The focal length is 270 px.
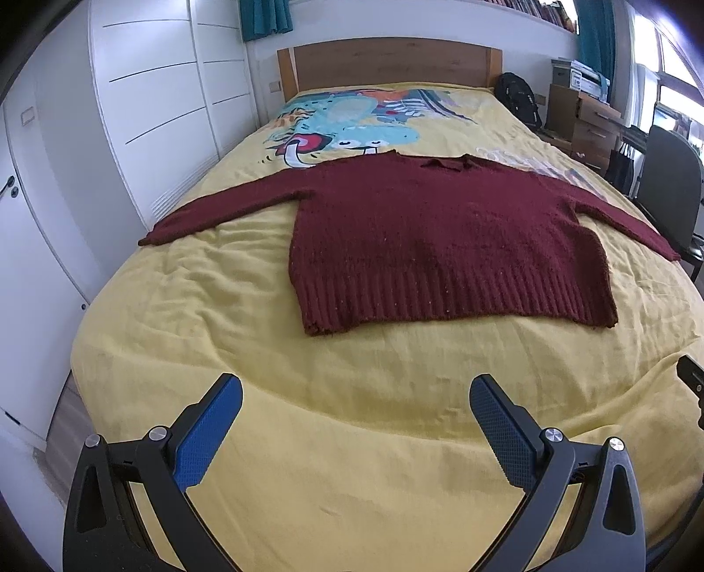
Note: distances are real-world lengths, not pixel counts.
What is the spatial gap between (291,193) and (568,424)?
1.662ft

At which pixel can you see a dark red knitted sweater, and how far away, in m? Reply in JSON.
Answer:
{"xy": [440, 238], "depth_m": 0.321}

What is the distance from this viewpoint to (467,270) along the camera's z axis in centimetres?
28.2

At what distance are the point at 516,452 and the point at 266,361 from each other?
0.24 meters

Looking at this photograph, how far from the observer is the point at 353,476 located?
0.556 feet

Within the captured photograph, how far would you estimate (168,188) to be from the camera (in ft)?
3.00

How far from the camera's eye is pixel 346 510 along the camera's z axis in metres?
0.15

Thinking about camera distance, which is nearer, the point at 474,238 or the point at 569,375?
the point at 569,375

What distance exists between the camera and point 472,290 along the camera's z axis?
0.868ft

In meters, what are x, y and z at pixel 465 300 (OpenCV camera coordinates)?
(0.114, 0.006, 0.259)

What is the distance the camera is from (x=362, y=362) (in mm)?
241

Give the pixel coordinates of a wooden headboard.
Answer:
(387, 62)

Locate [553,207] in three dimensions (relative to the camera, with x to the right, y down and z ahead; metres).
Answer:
(0.351, -0.153, 0.360)

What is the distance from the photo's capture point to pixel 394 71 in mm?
1328

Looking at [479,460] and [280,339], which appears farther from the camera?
[280,339]

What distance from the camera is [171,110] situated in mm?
801

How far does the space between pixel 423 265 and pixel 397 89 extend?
5.065 feet

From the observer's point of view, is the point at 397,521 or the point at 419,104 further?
the point at 419,104

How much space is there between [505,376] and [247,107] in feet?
6.96

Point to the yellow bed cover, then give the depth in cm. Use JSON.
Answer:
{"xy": [220, 308], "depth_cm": 31.0}
